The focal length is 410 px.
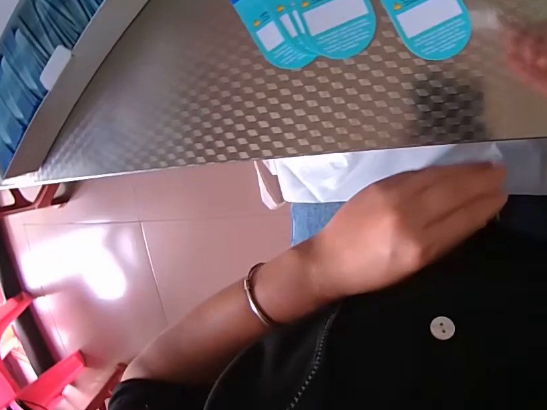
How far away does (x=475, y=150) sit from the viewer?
299 mm

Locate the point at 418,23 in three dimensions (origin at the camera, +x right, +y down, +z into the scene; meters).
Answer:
(0.088, -0.116, 0.231)

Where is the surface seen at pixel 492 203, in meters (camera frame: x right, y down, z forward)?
(0.138, 0.000, 0.235)

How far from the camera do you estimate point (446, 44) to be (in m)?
0.23

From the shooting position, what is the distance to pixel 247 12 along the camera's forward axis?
0.26 meters

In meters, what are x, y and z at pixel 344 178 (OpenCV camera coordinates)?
(0.065, -0.024, 0.370)

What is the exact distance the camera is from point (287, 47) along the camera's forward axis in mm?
261

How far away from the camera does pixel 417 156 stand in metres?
0.32

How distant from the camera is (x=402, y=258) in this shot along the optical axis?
0.24 meters

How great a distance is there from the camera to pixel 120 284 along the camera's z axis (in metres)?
1.19

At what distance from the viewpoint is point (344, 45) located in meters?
0.25

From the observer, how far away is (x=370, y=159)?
0.35 metres
